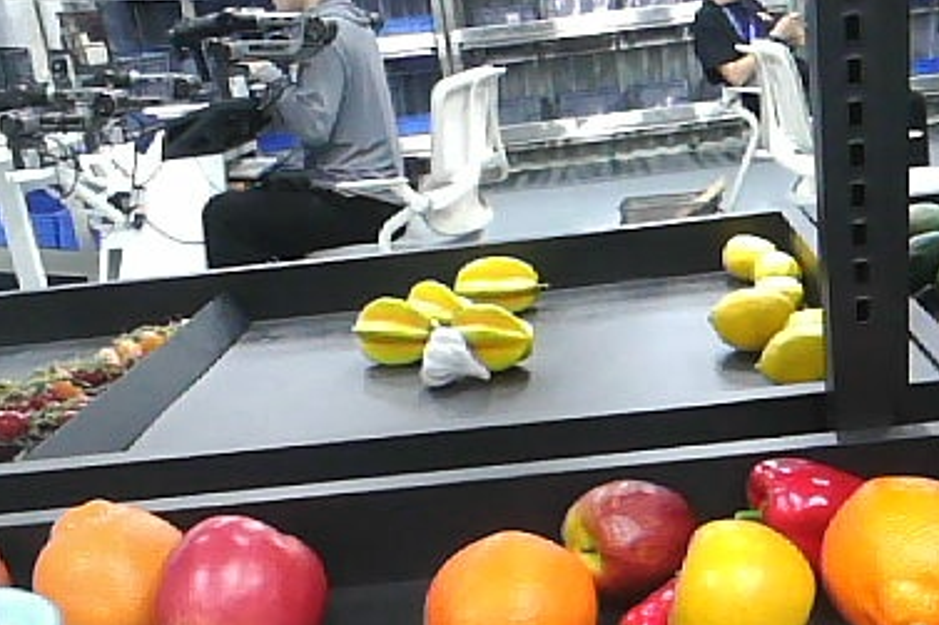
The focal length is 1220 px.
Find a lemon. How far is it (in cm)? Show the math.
Position in the image: (745, 583)
Edges: (678, 576), (808, 619)
Apparent size = √((808 - 678)² + (619 - 576)²) = 137 px
Physical size ≈ 7.1 cm
Depth = focal length · physical size / apparent size = 1220 · 7.1 / 137 = 63.2 cm
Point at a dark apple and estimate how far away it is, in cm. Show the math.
Position in the image: (628, 529)
Edges: (601, 485), (663, 578)
Apparent size = √((663 - 601)² + (578 - 485)²) = 112 px
Physical size ≈ 6.8 cm
Depth = focal length · physical size / apparent size = 1220 · 6.8 / 112 = 74.1 cm
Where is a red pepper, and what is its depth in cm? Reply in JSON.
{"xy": [646, 623], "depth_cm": 68.3}
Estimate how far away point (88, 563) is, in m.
0.719
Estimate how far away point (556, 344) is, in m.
1.320
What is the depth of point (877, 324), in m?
0.788
